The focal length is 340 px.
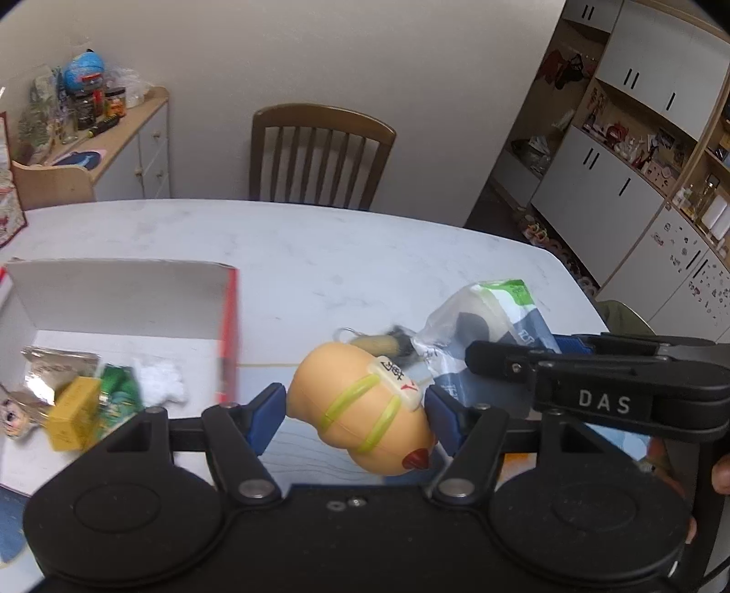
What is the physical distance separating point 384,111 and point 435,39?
0.315 meters

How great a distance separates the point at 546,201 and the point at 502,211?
1.242 ft

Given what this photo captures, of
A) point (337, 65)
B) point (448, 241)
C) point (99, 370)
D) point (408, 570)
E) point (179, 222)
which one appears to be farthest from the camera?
point (337, 65)

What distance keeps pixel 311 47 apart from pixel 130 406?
3.322 feet

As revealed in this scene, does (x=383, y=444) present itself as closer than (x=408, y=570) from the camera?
No

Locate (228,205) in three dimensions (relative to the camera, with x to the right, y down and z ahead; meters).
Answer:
(-0.207, -0.169, 0.485)

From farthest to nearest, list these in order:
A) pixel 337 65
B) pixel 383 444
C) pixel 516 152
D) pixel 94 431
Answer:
pixel 516 152 → pixel 337 65 → pixel 94 431 → pixel 383 444

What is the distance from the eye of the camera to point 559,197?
2.056 metres

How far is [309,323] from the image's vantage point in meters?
0.381

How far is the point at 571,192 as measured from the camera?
6.370ft

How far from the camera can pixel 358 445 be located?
126 millimetres

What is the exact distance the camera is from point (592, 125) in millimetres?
1747

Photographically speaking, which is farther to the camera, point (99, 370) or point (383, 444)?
point (99, 370)

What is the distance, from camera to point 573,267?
2.028 m

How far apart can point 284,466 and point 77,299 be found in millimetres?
261

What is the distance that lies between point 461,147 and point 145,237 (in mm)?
1138

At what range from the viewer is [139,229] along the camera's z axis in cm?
40.6

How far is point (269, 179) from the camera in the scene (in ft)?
3.285

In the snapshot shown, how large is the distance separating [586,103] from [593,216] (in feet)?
2.869

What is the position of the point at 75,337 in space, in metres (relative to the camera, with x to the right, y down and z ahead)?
(-0.308, 0.026, 0.270)

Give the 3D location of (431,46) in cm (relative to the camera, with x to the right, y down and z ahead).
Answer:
(22.4, -84.6, 81.9)

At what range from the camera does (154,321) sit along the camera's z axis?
296mm

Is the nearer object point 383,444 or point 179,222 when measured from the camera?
point 383,444
